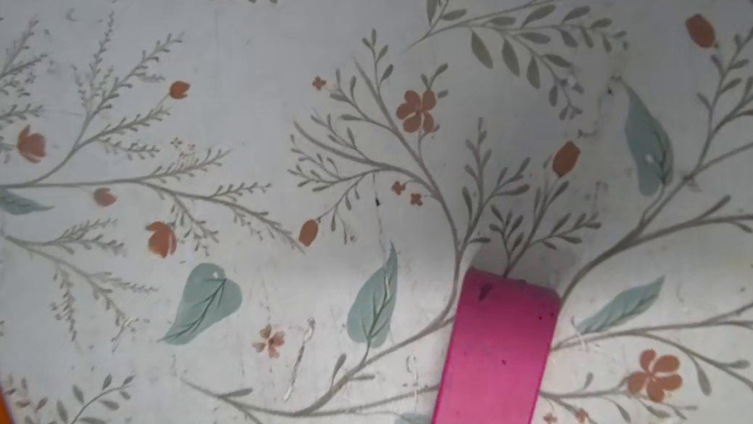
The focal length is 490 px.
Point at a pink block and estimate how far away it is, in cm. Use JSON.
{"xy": [506, 316], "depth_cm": 14.2}
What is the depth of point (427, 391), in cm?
16.3
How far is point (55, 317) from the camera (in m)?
0.176
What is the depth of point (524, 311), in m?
0.141
